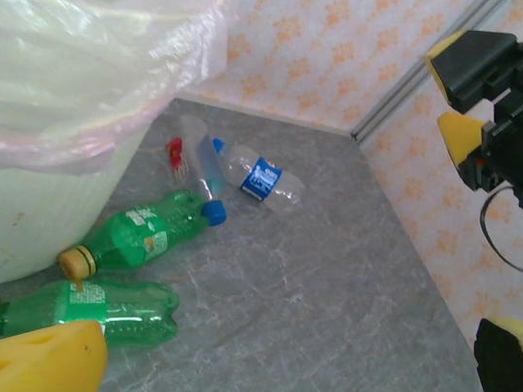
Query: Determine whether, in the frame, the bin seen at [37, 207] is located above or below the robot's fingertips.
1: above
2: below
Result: 1
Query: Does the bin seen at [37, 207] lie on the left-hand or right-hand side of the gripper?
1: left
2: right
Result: 1
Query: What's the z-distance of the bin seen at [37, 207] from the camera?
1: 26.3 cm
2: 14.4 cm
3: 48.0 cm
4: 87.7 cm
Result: 1
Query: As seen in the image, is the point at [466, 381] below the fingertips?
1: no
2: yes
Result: 2
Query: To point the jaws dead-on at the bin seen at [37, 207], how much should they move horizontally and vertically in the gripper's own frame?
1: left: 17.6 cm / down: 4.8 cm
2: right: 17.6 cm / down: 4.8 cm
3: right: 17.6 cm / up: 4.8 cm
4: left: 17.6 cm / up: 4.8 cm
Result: 1
